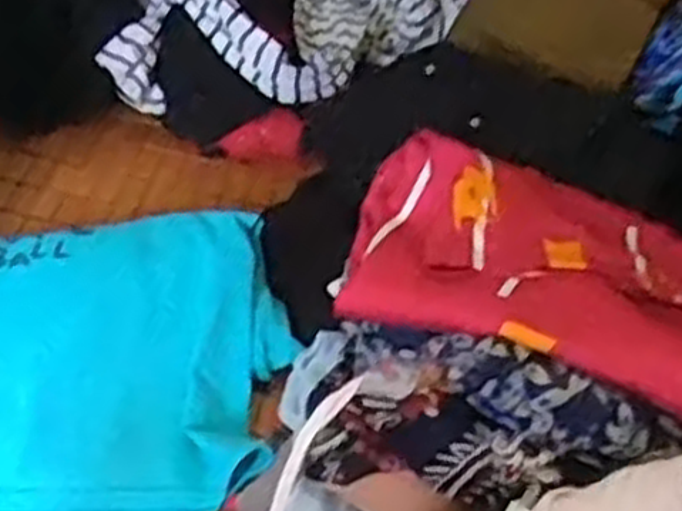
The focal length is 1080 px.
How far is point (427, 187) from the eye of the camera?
60.6cm

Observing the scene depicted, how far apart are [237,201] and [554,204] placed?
32.6 cm

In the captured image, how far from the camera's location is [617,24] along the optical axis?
0.85 m

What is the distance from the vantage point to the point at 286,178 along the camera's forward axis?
0.85 meters

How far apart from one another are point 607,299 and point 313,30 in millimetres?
444

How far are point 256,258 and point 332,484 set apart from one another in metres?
0.20

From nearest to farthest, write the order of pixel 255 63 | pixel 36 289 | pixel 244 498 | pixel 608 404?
pixel 608 404 < pixel 244 498 < pixel 36 289 < pixel 255 63

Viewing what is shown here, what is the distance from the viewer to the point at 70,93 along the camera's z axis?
91.1cm

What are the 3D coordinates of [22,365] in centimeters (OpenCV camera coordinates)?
(-20.7, 7.1, 68.3)

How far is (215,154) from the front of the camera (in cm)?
88.6

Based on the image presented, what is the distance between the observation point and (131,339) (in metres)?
0.70

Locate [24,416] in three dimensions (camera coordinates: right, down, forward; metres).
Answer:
(-0.200, 0.102, 0.666)

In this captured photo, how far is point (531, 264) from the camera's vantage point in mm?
581

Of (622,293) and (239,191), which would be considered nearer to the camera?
(622,293)

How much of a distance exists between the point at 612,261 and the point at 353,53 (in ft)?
1.24

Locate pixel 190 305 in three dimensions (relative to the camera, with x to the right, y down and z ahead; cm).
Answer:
(-10.1, 3.3, 71.4)

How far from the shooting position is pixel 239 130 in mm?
878

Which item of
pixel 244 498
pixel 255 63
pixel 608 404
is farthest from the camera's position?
pixel 255 63

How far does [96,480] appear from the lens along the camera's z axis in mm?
652

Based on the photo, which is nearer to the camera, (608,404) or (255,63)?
(608,404)

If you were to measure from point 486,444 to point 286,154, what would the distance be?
37.3cm

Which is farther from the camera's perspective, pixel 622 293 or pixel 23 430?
pixel 23 430

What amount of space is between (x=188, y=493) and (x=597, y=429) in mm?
249
